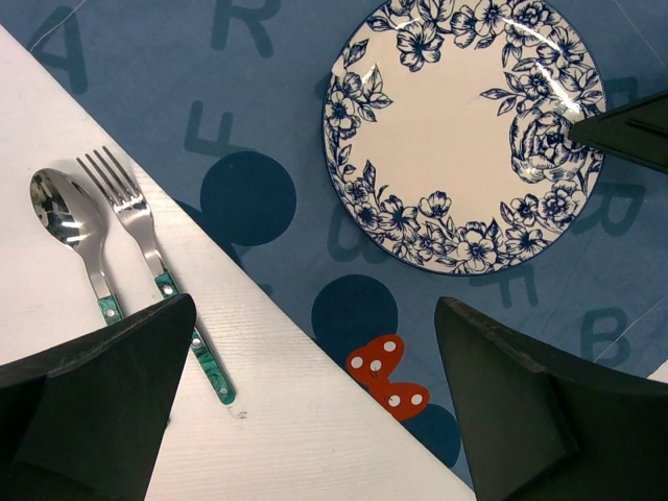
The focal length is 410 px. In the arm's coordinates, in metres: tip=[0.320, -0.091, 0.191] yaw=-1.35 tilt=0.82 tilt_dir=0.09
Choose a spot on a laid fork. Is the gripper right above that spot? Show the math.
Laid fork: at (121, 192)
Going straight down, the gripper lands at: (292, 262)
Error right in the image ≈ -0.126 m
Error up in the image ≈ 0.052 m
Image right, in the arm's axes = (cos(yaw), sin(yaw)) = (cos(-1.35), sin(-1.35)) = (0.219, -0.976)
Image up, in the arm's axes = (-sin(yaw), cos(yaw)) = (0.976, 0.219)
Move = error right * image right + error up * image up = -0.126 * (0.219, -0.976) + 0.052 * (0.976, 0.219) = (0.023, 0.134) m
Target = tip + move = (0.320, -0.091) + (0.023, 0.134) = (0.343, 0.043) m
Length of the move = sqrt(0.023^2 + 0.134^2) = 0.136 m
Lined up (within 0.02 m)? 0.136 >= 0.02, so no
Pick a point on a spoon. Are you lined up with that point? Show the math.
Spoon: at (66, 209)
Going straight down, the gripper lands at: (292, 262)
Error right in the image ≈ -0.156 m
Error up in the image ≈ 0.039 m
Image right, in the arm's axes = (cos(yaw), sin(yaw)) = (cos(-1.35), sin(-1.35)) = (0.219, -0.976)
Image up, in the arm's axes = (-sin(yaw), cos(yaw)) = (0.976, 0.219)
Move = error right * image right + error up * image up = -0.156 * (0.219, -0.976) + 0.039 * (0.976, 0.219) = (0.004, 0.161) m
Target = tip + move = (0.320, -0.091) + (0.004, 0.161) = (0.324, 0.070) m
Length of the move = sqrt(0.004^2 + 0.161^2) = 0.161 m
Lined up (within 0.02 m)? 0.161 >= 0.02, so no
